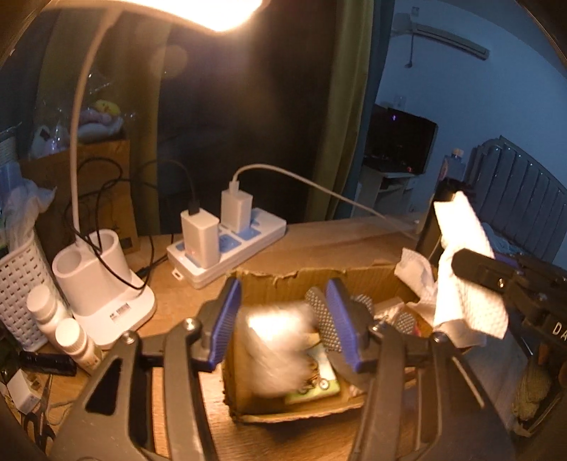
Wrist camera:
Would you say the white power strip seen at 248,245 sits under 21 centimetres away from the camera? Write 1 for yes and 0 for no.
0
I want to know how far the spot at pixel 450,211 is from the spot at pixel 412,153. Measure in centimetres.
168.7 centimetres
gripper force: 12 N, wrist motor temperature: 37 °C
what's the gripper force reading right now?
the gripper force is 12 N.
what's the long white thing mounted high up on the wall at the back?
it looks like a wall-mounted air conditioner.
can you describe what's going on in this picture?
a gripper with blue-tipped jaws is reaching over an open box of odds and ends on a wooden desk, lit by a warm lamp. around it there are chargers, cables, small white bottles and another robot arm holding something white and papery. behind the desk is a dim bluish room with a bed, a dark screen and an air conditioner on the wall.
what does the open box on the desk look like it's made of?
brown cardboard
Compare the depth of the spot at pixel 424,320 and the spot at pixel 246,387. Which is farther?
the spot at pixel 424,320
